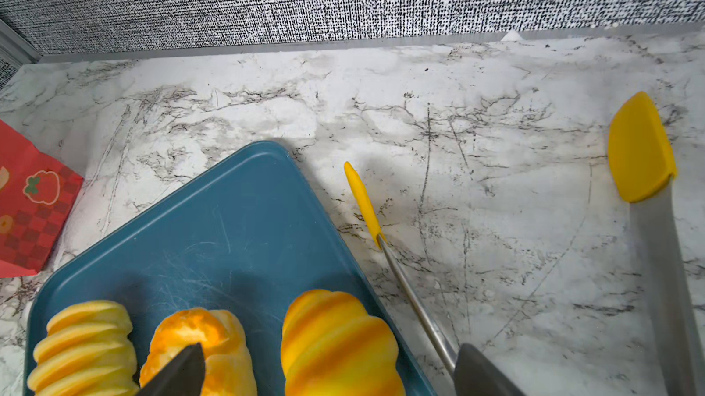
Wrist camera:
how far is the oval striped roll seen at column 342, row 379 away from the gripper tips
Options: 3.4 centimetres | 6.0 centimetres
6.0 centimetres
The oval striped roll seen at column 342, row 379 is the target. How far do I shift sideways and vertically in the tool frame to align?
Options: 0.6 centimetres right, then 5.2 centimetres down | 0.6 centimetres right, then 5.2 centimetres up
0.6 centimetres right, then 5.2 centimetres down
